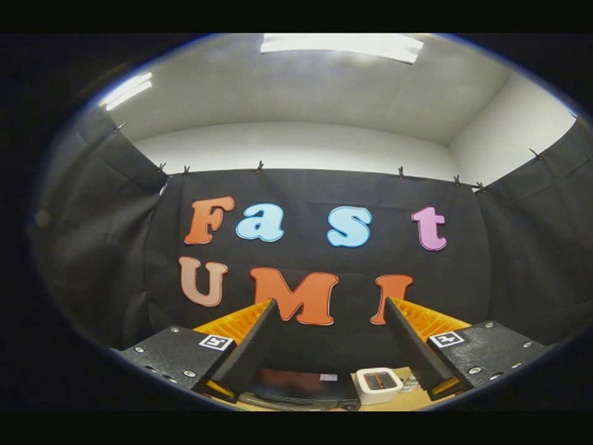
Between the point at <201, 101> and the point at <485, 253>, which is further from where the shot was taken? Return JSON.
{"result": "point at <201, 101>"}

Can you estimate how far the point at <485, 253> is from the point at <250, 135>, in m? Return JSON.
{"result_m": 2.91}

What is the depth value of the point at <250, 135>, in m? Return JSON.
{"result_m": 2.47}

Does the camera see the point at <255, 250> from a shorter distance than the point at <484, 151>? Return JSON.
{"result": true}

